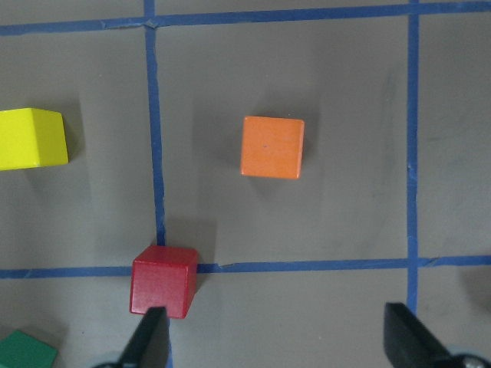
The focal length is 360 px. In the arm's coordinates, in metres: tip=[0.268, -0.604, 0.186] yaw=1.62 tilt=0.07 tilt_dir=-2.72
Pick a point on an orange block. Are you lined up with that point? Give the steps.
Orange block: pixel (271, 139)
Going straight down, the gripper lands at: (265, 234)
Gap right in the image ≈ 0.005 m
Gap up in the image ≈ 0.088 m
Image right, in the arm's axes = (cos(yaw), sin(yaw)) = (cos(1.62), sin(1.62)) = (-0.049, 0.999)
Image up, in the arm's axes = (-sin(yaw), cos(yaw)) = (-0.999, -0.049)
Move = gap right · image right + gap up · image up = 0.005 · (-0.049, 0.999) + 0.088 · (-0.999, -0.049) = (-0.088, 0.001) m
Target = tip + move = (0.268, -0.604) + (-0.088, 0.001) = (0.180, -0.603) m
Length of the move = √((-0.088)² + 0.001²) = 0.088 m
Lined up (within 0.02 m)? 0.088 ≥ 0.02, so no
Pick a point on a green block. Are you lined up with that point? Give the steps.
Green block: pixel (21, 352)
Going straight down, the gripper lands at: (265, 234)
Gap right in the image ≈ -0.241 m
Gap up in the image ≈ -0.110 m
Image right, in the arm's axes = (cos(yaw), sin(yaw)) = (cos(1.62), sin(1.62)) = (-0.049, 0.999)
Image up, in the arm's axes = (-sin(yaw), cos(yaw)) = (-0.999, -0.049)
Move = gap right · image right + gap up · image up = -0.241 · (-0.049, 0.999) + (-0.110) · (-0.999, -0.049) = (0.122, -0.235) m
Target = tip + move = (0.268, -0.604) + (0.122, -0.235) = (0.390, -0.839) m
Length of the move = √(0.122² + (-0.235)²) = 0.265 m
Lined up (within 0.02 m)? 0.265 ≥ 0.02, so no
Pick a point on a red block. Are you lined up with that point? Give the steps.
Red block: pixel (164, 270)
Going straight down, the gripper lands at: (265, 234)
Gap right in the image ≈ -0.087 m
Gap up in the image ≈ -0.021 m
Image right, in the arm's axes = (cos(yaw), sin(yaw)) = (cos(1.62), sin(1.62)) = (-0.049, 0.999)
Image up, in the arm's axes = (-sin(yaw), cos(yaw)) = (-0.999, -0.049)
Move = gap right · image right + gap up · image up = -0.087 · (-0.049, 0.999) + (-0.021) · (-0.999, -0.049) = (0.025, -0.086) m
Target = tip + move = (0.268, -0.604) + (0.025, -0.086) = (0.293, -0.690) m
Length of the move = √(0.025² + (-0.086)²) = 0.090 m
Lined up (within 0.02 m)? 0.090 ≥ 0.02, so no
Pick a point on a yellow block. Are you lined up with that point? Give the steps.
Yellow block: pixel (33, 142)
Going straight down, the gripper lands at: (265, 234)
Gap right in the image ≈ -0.192 m
Gap up in the image ≈ 0.090 m
Image right, in the arm's axes = (cos(yaw), sin(yaw)) = (cos(1.62), sin(1.62)) = (-0.049, 0.999)
Image up, in the arm's axes = (-sin(yaw), cos(yaw)) = (-0.999, -0.049)
Move = gap right · image right + gap up · image up = -0.192 · (-0.049, 0.999) + 0.090 · (-0.999, -0.049) = (-0.081, -0.196) m
Target = tip + move = (0.268, -0.604) + (-0.081, -0.196) = (0.187, -0.800) m
Length of the move = √((-0.081)² + (-0.196)²) = 0.212 m
Lined up (within 0.02 m)? 0.212 ≥ 0.02, so no
